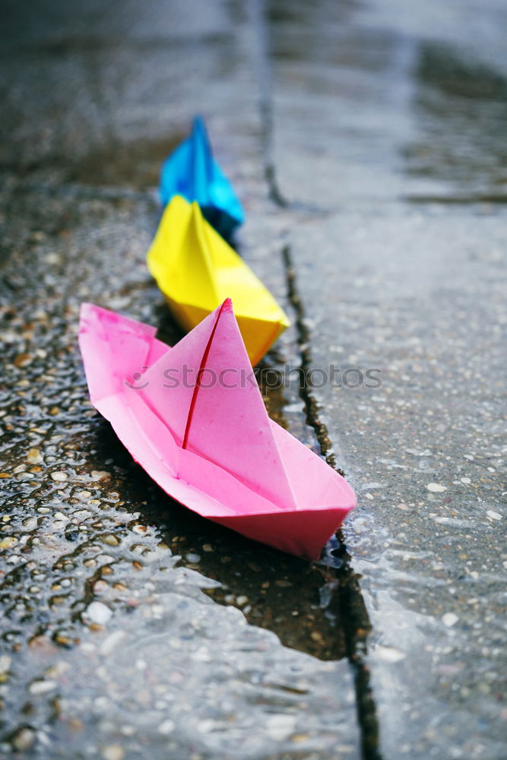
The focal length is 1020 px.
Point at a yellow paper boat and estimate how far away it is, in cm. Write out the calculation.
Location: (210, 277)
Edge pixels: (160, 224), (272, 343)
Size in the image = √((272 − 160)² + (343 − 224)²) = 163 px
Actual size ≈ 9.0 cm
Depth = focal length × actual size / size in the image = 1020 × 9.0 / 163 = 56.3 cm
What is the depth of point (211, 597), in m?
0.434
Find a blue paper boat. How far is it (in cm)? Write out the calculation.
Location: (201, 182)
Edge pixels: (179, 145), (231, 232)
Size in the image = √((231 − 179)² + (232 − 145)²) = 101 px
Actual size ≈ 6.7 cm
Depth = focal length × actual size / size in the image = 1020 × 6.7 / 101 = 67.7 cm
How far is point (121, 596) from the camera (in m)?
0.432
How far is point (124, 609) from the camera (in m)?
0.429
